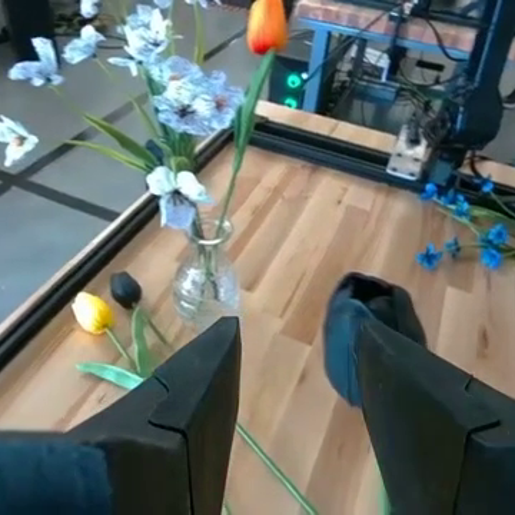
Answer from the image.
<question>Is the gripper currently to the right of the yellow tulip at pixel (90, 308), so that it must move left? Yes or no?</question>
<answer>yes</answer>
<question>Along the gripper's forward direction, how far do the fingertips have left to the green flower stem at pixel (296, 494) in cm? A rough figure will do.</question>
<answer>roughly 21 centimetres</answer>
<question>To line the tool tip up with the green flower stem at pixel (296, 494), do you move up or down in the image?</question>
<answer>down</answer>
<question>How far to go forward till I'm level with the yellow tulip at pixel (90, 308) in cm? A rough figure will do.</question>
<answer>roughly 35 centimetres</answer>
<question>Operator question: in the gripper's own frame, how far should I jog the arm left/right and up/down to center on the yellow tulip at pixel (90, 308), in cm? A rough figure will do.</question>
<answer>left 19 centimetres, down 16 centimetres</answer>
